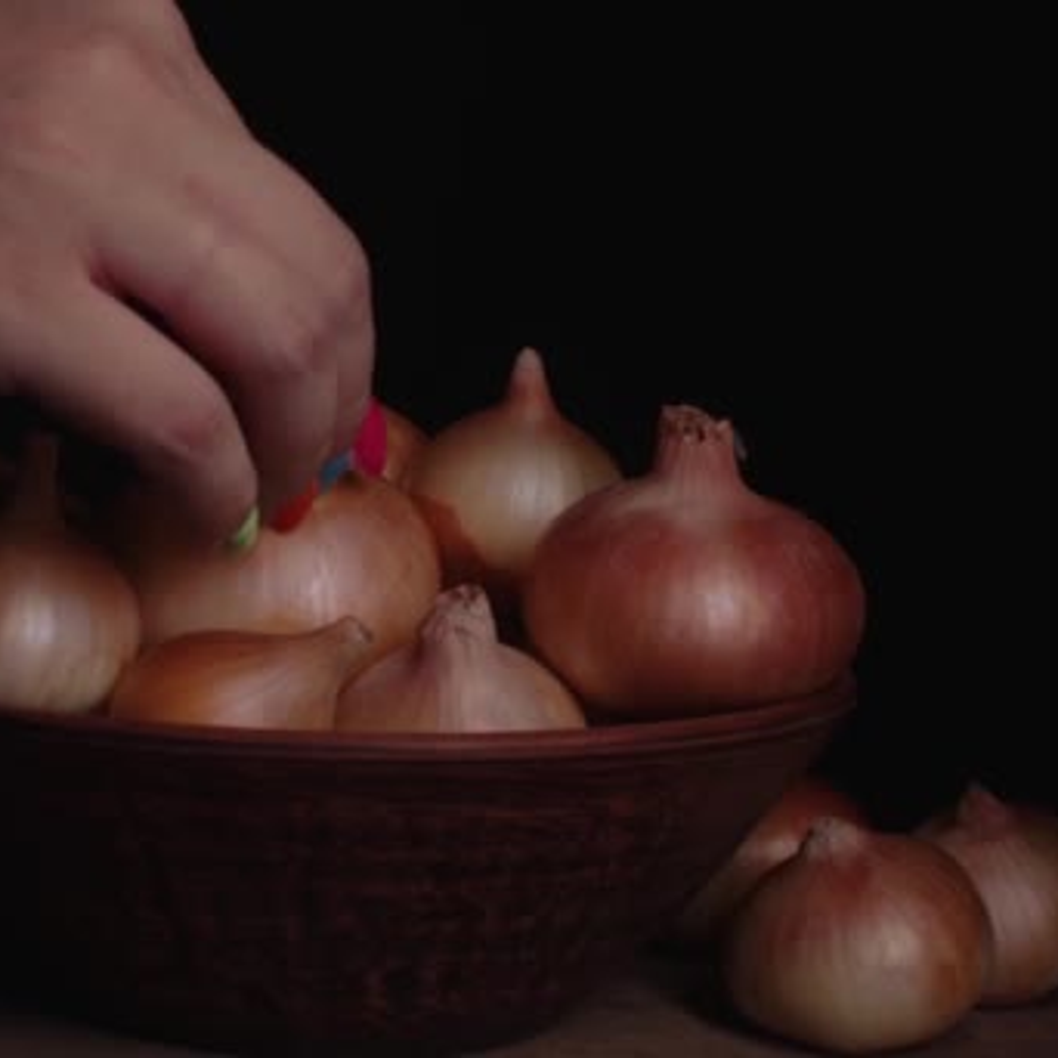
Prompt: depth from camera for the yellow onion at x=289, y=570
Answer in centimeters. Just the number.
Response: 81.6

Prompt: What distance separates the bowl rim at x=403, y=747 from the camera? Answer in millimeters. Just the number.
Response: 733

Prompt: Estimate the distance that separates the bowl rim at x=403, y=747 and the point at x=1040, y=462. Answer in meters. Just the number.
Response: 0.327

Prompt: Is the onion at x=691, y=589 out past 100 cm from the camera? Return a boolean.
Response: false

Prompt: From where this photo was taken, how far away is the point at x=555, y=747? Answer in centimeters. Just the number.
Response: 73.9

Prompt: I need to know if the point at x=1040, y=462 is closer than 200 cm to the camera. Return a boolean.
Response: true

